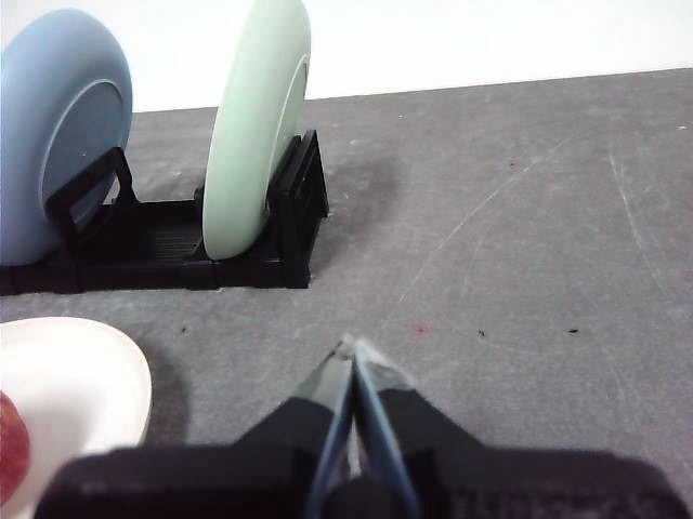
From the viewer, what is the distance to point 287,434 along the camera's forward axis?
0.269 feet

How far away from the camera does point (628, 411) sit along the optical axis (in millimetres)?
245

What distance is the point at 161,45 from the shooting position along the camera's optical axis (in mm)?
732

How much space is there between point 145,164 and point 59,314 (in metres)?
0.283

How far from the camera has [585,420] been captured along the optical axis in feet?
0.798

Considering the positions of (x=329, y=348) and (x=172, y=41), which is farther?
(x=172, y=41)

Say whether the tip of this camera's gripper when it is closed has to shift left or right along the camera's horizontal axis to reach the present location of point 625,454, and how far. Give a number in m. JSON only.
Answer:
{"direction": "right", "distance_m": 0.125}

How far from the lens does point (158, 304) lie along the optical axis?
35.9 cm

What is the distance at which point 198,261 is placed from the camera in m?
0.358

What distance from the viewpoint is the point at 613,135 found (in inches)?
20.34

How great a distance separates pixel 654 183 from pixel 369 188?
252mm

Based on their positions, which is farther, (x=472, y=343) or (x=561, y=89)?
(x=561, y=89)

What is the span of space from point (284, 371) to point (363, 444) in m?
0.188

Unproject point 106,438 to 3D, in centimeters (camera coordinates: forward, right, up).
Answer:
(25.9, -13.1, -9.5)

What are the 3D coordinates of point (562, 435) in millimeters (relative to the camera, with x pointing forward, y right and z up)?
(238, 100, -86)

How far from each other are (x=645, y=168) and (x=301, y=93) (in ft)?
1.060

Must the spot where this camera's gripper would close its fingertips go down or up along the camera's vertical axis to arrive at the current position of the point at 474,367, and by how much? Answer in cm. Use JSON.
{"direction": "down", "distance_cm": 3.6}

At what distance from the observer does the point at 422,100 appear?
689 millimetres

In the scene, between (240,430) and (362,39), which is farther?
(362,39)

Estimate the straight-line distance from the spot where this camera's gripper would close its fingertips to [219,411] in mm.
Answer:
169

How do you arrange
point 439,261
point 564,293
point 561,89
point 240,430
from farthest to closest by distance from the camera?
point 561,89, point 439,261, point 564,293, point 240,430

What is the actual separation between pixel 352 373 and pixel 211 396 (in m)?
0.198

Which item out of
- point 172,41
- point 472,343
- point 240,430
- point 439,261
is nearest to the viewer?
point 240,430

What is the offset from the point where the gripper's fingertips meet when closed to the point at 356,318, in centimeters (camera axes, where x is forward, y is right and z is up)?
(19.0, 0.1, -1.4)

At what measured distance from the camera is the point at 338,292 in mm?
349

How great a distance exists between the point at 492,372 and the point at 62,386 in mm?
253

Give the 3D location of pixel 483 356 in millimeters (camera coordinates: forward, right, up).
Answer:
(285, 75, -57)
